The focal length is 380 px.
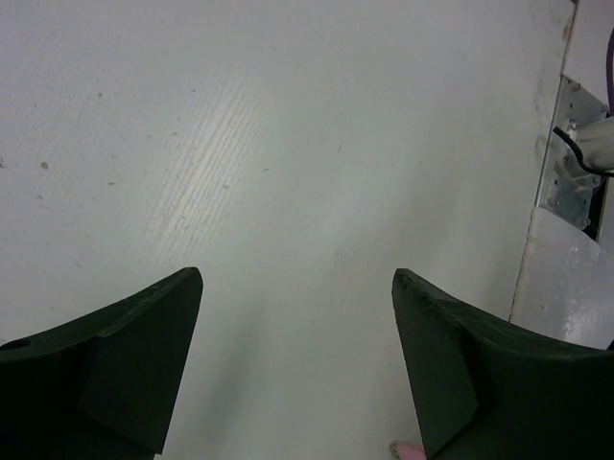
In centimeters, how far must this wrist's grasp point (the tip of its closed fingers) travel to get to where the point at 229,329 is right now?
19.2

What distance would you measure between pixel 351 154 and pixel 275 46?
12.8 centimetres

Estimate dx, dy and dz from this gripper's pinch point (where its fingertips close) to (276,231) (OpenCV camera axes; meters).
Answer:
(-0.024, -0.020, 0.194)

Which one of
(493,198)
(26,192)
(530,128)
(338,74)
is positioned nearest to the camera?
(26,192)

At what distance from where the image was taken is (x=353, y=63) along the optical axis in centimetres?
39.2

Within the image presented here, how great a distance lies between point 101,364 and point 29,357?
0.76 inches

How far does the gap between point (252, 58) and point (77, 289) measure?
0.25 meters

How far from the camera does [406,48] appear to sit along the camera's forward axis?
1.385ft

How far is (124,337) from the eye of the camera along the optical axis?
0.09 metres

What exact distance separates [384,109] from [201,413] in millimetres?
342

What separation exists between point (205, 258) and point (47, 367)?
0.26 metres

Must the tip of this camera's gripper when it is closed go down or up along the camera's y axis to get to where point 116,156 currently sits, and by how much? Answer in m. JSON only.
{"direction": "up", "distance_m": 0.079}

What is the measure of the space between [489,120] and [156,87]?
38.3 cm

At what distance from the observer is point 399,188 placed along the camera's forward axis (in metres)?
0.40

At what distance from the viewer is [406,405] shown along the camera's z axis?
378 mm

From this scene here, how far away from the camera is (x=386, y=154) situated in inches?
15.63

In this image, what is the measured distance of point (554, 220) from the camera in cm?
48.1

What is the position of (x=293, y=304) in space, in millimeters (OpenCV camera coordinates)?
(-15, 63, 343)

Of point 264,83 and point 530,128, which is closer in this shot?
point 264,83

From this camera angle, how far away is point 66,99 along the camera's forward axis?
0.944 feet

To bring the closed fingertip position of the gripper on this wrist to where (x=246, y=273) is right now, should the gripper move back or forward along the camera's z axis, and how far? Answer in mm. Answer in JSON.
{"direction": "forward", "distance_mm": 180}

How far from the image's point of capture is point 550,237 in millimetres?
474

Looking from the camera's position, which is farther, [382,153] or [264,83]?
[382,153]

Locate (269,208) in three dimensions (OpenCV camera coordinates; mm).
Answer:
(-37, -24, 343)

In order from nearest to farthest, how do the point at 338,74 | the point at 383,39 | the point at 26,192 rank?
the point at 26,192 < the point at 338,74 < the point at 383,39

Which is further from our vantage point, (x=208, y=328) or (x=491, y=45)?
(x=491, y=45)

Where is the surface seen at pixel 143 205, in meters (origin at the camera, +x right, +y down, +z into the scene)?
(-0.135, -0.024, 0.302)
